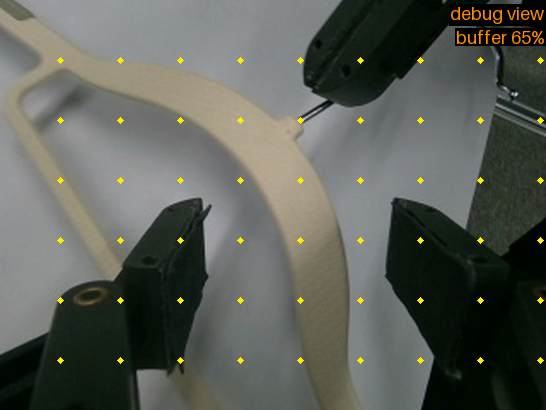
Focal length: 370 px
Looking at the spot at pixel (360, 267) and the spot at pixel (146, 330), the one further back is the spot at pixel (360, 267).
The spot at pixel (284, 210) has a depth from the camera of 9cm.
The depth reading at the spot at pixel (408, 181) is 15cm.
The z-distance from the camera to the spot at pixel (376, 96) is 12cm.
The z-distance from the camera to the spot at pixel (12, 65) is 15cm.
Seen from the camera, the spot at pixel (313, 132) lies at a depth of 15cm.
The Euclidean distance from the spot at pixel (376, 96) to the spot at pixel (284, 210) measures 5cm.
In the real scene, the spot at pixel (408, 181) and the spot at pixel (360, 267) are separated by 4cm, point to point.
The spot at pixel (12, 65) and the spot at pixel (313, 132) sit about 13cm from each other.
